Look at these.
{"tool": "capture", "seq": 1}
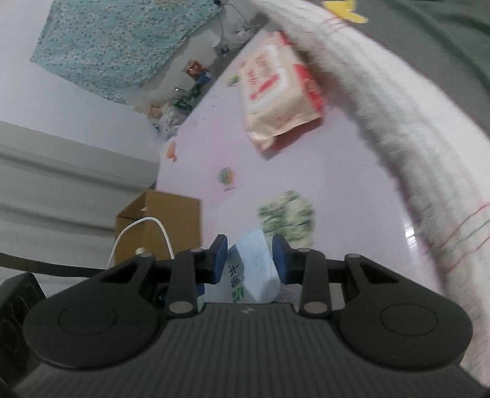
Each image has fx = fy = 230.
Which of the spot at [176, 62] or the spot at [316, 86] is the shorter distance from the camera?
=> spot at [316, 86]
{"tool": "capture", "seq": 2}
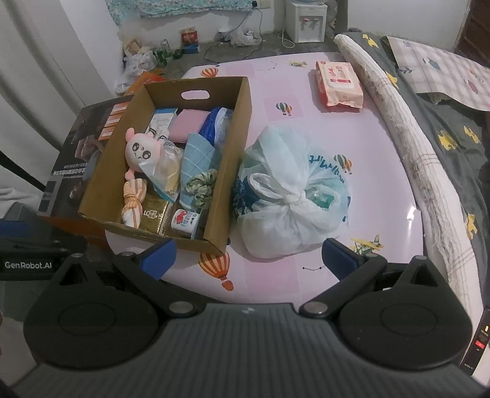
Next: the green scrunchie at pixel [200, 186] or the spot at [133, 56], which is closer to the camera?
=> green scrunchie at pixel [200, 186]
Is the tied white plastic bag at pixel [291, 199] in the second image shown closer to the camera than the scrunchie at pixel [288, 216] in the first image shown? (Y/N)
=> N
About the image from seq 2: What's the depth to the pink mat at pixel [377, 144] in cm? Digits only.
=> 50.1
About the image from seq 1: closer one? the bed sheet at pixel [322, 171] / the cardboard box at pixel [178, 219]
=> bed sheet
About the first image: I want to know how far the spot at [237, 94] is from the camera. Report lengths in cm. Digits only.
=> 41.9
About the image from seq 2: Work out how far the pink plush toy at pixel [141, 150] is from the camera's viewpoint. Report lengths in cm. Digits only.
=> 47.7
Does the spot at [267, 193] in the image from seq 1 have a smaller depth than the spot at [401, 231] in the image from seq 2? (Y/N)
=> Y
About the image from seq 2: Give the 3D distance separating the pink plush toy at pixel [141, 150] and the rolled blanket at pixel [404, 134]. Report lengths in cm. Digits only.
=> 62.6
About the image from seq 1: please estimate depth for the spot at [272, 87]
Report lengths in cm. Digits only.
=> 27.2
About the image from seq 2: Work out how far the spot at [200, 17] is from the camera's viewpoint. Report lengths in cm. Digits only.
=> 140.3
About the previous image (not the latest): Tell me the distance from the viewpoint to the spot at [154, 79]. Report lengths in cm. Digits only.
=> 160.2
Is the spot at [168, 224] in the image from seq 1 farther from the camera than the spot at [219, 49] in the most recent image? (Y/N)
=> N
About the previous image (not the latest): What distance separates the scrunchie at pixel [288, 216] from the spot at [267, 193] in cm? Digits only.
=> 5.0
